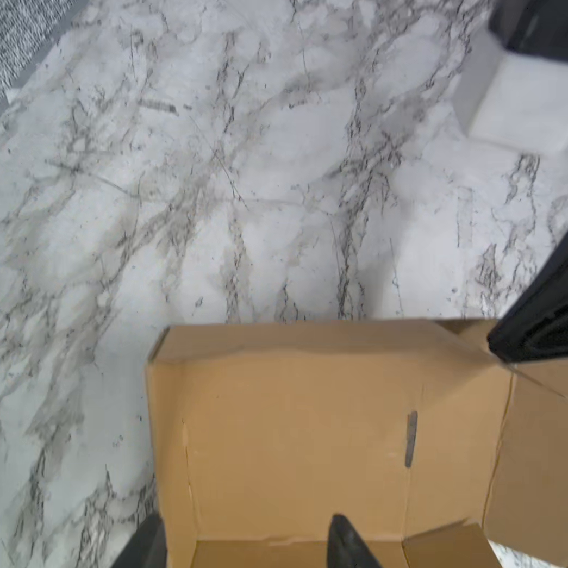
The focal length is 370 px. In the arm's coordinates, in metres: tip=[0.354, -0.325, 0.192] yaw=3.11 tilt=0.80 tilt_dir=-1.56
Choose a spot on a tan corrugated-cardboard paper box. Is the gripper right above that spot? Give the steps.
Tan corrugated-cardboard paper box: pixel (376, 423)
Going straight down, the gripper lands at: (249, 487)
Offset right in the image: about 0.082 m
Offset up in the image: about 0.038 m
Image right, in the arm's axes = (cos(yaw), sin(yaw)) = (cos(3.11), sin(3.11)) = (-1.000, 0.032)
Image up, in the arm's axes = (-sin(yaw), cos(yaw)) = (-0.032, -1.000)
Move = offset right * image right + offset up * image up = 0.082 * (-1.000, 0.032) + 0.038 * (-0.032, -1.000) = (-0.083, -0.035) m
Target = tip + move = (0.354, -0.325) + (-0.083, -0.035) = (0.271, -0.360) m
Distance to move = sqrt((-0.083)^2 + (-0.035)^2) = 0.090 m
Lined up (within 0.02 m)? 0.090 >= 0.02, so no
